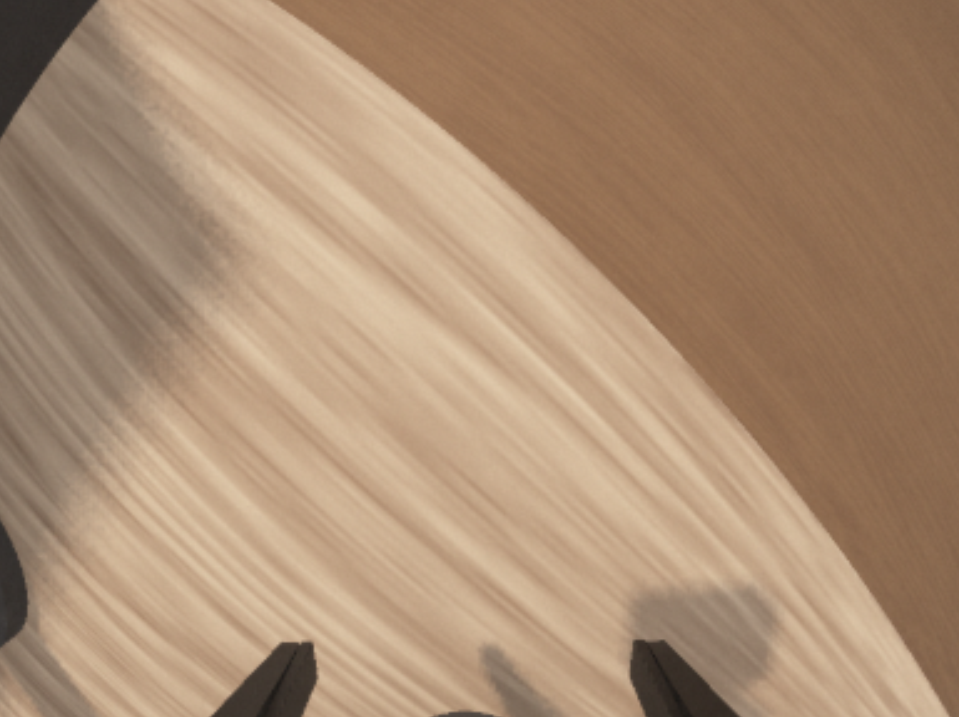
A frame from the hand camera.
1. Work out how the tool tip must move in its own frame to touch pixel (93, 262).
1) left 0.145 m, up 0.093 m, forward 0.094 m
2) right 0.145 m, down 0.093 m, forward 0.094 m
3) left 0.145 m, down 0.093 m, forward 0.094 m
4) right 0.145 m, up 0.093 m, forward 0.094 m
1) left 0.145 m, up 0.093 m, forward 0.094 m
